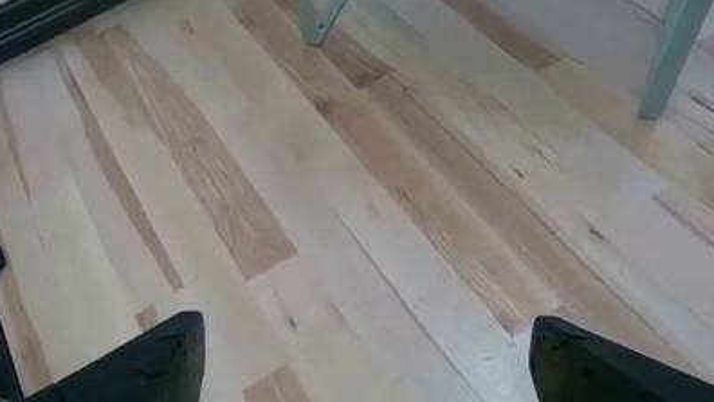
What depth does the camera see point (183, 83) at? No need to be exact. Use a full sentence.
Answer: The distance between the lens and point (183, 83) is 579 millimetres.
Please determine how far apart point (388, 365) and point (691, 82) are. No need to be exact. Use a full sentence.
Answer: The actual distance between point (388, 365) and point (691, 82) is close to 355 millimetres.
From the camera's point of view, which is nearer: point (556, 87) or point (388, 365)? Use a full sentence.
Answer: When point (556, 87) and point (388, 365) are compared by distance to the camera, the closer is point (388, 365).
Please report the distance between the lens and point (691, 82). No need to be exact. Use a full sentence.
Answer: Along the camera's viewing axis, point (691, 82) is 518 millimetres out.
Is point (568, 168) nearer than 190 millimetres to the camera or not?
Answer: No
